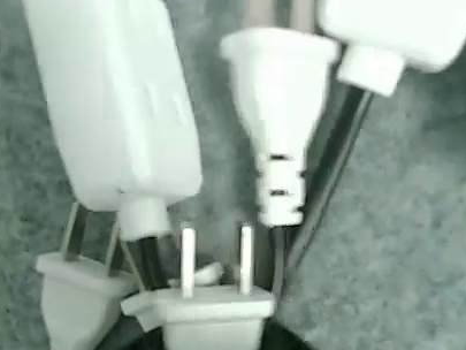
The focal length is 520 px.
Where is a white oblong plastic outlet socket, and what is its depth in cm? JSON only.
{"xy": [122, 119], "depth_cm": 10.3}
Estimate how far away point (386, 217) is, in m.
0.11
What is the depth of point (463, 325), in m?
0.11
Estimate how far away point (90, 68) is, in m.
0.10
